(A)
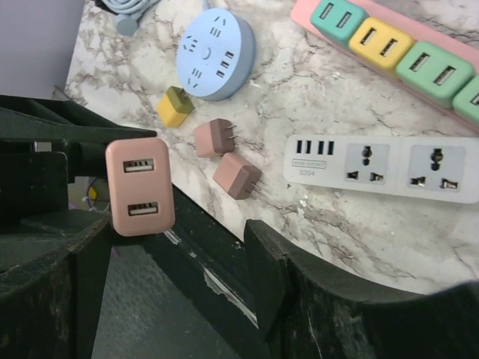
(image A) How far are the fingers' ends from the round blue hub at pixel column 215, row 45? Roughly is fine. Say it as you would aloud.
Thirty-one centimetres
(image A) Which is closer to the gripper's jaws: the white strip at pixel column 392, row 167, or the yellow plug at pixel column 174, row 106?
The white strip
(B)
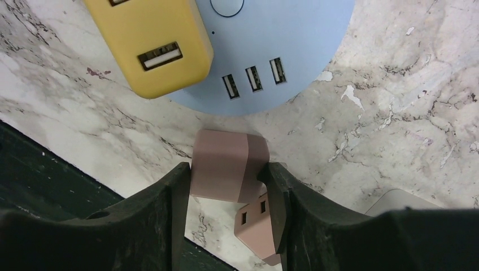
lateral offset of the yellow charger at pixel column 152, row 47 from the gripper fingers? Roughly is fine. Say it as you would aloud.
Two centimetres to the left
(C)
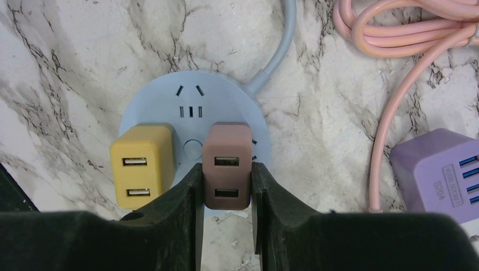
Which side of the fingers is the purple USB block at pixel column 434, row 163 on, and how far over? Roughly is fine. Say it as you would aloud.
Fourteen centimetres to the right
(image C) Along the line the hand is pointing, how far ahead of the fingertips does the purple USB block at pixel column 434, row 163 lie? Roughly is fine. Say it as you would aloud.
One centimetre
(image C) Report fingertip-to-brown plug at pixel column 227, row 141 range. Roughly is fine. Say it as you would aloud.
Three centimetres
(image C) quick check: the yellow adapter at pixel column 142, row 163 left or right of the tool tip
Left
